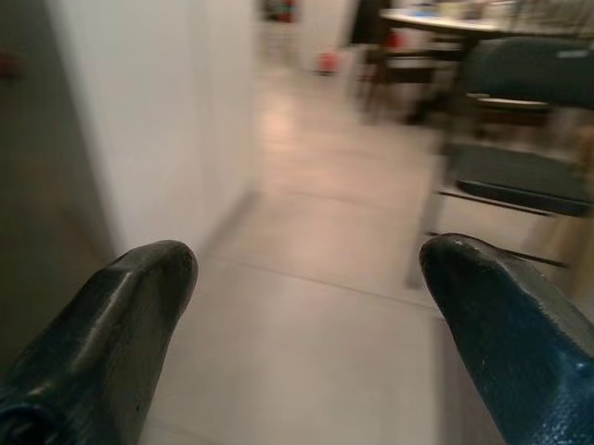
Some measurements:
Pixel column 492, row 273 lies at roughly 7.7 cm from the camera.
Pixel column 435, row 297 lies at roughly 9.8 cm from the camera.
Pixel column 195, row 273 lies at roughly 10.8 cm from the camera.
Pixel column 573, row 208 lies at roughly 90.7 cm from the camera.
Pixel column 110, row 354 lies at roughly 6.0 cm from the camera.
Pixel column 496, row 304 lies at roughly 7.3 cm from the camera.
